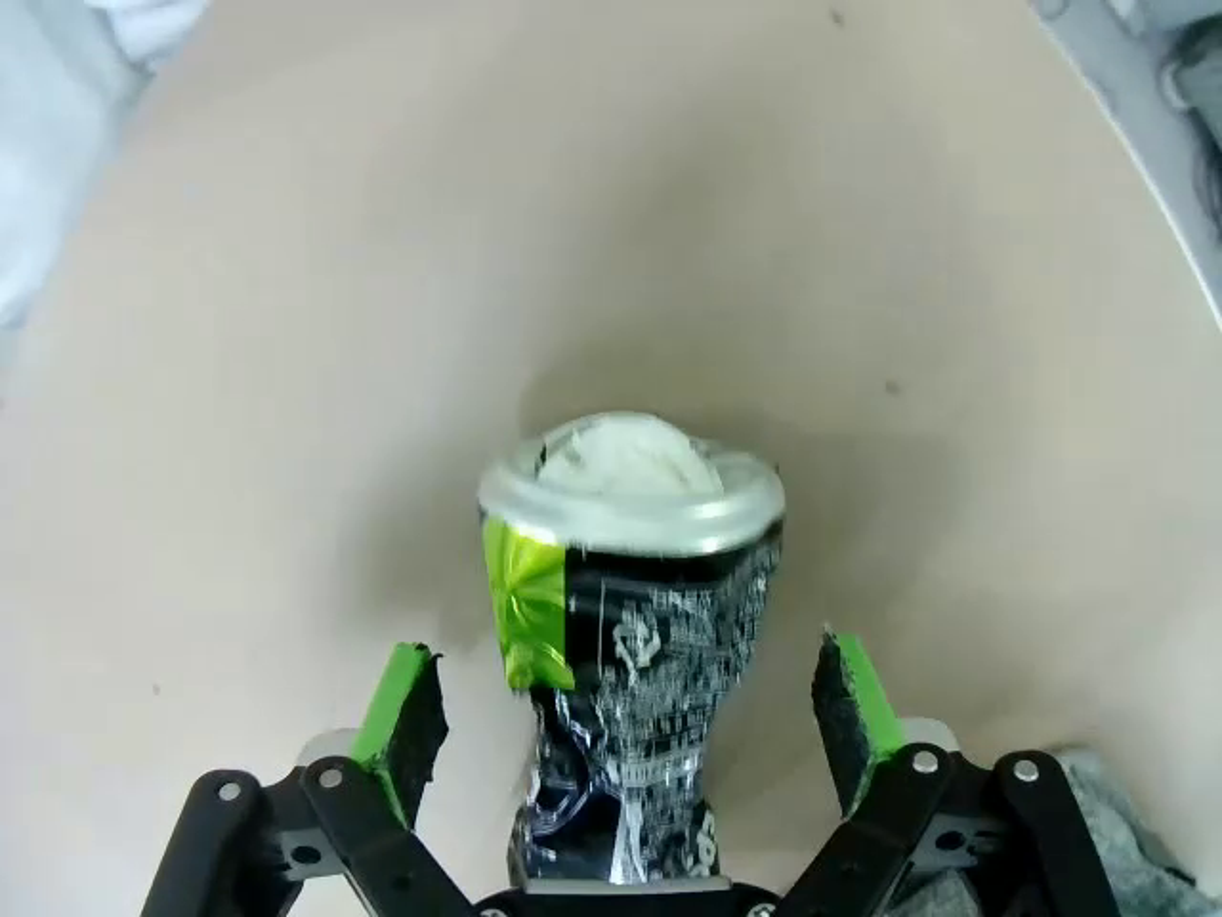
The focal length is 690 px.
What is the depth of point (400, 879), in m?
0.072
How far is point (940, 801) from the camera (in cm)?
8.6
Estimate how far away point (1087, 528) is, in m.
0.160
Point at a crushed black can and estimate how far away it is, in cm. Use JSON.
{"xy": [631, 612], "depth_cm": 10.8}
